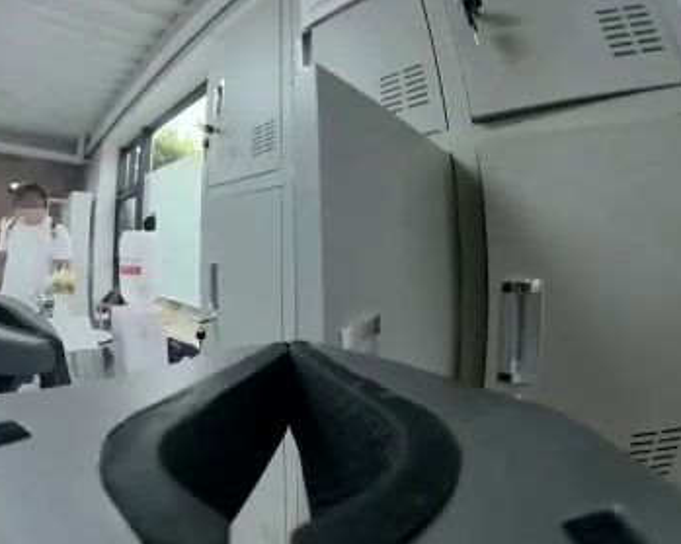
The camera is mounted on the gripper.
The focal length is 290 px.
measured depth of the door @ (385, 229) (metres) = 0.198
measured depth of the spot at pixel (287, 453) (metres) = 0.540
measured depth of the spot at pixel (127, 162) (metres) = 3.103
